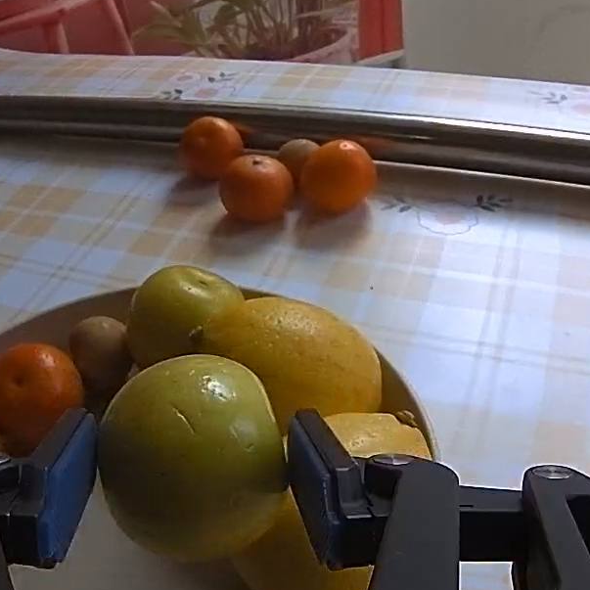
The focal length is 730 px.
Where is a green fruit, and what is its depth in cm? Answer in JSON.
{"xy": [190, 456], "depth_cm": 13.0}
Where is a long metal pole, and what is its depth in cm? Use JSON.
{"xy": [581, 159], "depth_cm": 34.1}
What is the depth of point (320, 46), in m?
1.186
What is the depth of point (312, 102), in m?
0.483
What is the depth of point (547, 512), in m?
0.076
